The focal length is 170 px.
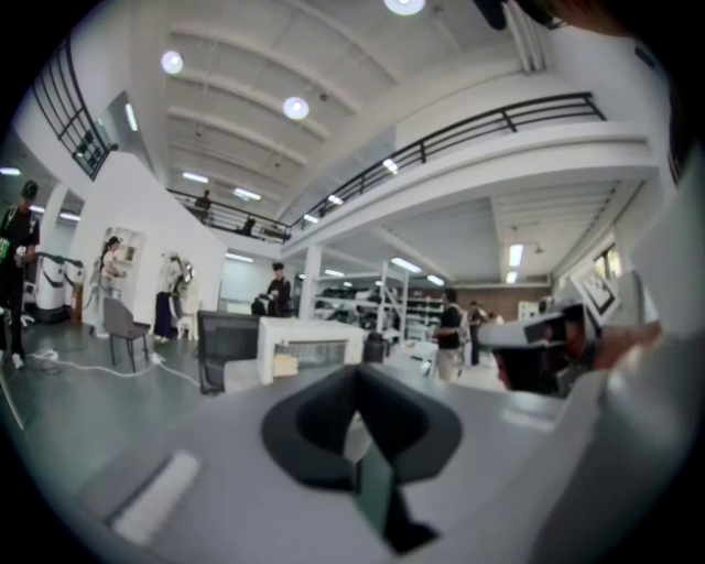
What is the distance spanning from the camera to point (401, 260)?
3871 millimetres

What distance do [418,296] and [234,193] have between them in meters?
9.33

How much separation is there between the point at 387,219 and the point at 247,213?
483.9cm

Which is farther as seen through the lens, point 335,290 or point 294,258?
point 294,258

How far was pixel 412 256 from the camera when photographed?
12.653 ft

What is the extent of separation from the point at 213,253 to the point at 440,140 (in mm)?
4693

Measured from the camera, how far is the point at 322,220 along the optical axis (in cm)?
327.9

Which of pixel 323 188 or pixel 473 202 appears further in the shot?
pixel 323 188

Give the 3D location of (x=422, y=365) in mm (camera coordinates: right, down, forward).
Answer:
(479, 575, 1041)

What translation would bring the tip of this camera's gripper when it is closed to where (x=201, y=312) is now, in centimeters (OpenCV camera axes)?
(-88.6, 11.6, 63.9)

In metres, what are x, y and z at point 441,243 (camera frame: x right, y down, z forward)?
(1.982, -0.885, 3.459)

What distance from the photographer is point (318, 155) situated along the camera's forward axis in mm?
4731

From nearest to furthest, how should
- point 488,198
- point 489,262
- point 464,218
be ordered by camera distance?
point 488,198 → point 464,218 → point 489,262

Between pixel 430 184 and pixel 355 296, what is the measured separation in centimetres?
189.2

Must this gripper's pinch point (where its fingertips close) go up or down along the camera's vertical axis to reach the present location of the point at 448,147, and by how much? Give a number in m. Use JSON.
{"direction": "up", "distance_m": 1.926}

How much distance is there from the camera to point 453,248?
11.698 ft

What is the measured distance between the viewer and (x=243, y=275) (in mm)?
5096

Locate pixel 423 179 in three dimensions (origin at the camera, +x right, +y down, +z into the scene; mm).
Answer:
(826, -1234, 1693)

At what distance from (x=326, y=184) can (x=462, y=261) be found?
524.4 centimetres

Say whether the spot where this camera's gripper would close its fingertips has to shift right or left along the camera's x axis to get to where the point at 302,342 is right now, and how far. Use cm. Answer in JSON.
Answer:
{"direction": "left", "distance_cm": 20.1}

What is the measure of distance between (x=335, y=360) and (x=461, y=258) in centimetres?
458.7

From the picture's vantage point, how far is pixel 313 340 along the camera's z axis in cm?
61.4

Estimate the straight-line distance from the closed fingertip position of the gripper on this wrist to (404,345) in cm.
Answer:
295.0

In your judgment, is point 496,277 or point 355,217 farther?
point 496,277

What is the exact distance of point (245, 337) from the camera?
945 mm

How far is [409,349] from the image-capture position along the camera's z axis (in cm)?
249.4

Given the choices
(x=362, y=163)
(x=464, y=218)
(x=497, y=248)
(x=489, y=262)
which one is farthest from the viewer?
(x=362, y=163)
